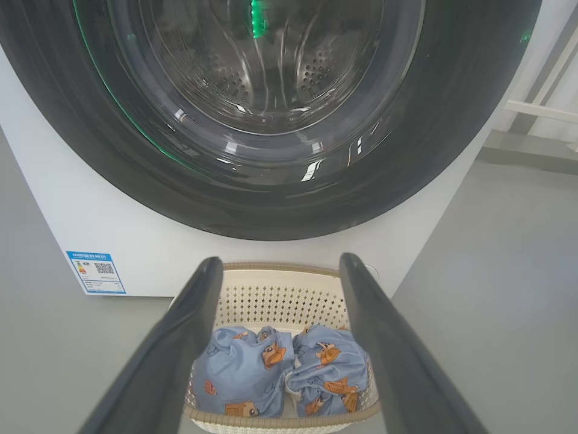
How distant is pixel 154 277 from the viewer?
1.588ft

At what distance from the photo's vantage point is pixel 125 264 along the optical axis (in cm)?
45.7

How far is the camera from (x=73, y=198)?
0.38m

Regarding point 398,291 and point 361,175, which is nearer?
point 361,175

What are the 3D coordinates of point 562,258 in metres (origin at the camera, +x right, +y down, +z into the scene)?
(0.753, 0.114, 0.799)

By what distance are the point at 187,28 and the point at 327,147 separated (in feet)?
0.65

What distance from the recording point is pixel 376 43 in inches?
12.20

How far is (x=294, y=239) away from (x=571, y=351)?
24.50 inches

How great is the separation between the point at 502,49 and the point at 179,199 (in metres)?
0.36

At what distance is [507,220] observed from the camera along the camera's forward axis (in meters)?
0.91

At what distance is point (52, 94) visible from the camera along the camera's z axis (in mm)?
273

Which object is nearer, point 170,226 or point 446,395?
point 446,395

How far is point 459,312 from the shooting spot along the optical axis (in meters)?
0.61

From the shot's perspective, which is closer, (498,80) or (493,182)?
(498,80)

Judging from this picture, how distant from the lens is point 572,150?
1288mm

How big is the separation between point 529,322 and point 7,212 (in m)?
1.16

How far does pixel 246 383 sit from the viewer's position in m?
0.38

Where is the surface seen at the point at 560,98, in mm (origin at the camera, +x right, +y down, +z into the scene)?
(1112, -485, 1169)

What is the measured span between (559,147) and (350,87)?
148.8 centimetres

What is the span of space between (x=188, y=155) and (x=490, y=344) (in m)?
0.62

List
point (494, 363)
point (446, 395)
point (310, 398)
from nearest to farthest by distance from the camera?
point (446, 395) < point (310, 398) < point (494, 363)

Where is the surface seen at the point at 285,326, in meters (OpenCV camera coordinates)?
(-0.007, 0.195, 0.533)

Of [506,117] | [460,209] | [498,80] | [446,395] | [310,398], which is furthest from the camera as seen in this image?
[506,117]
